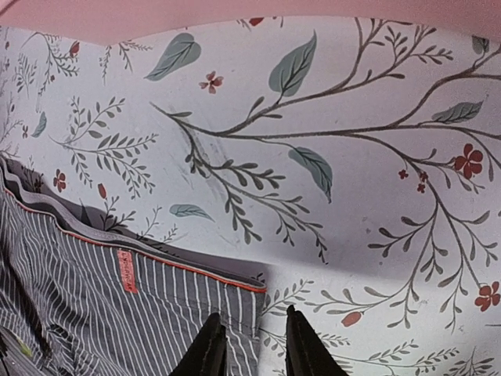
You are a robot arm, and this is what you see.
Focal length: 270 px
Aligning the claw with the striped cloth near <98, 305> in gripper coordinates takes 116 mm to the left and 63 mm down.
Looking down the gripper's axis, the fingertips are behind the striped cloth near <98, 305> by 48 mm.
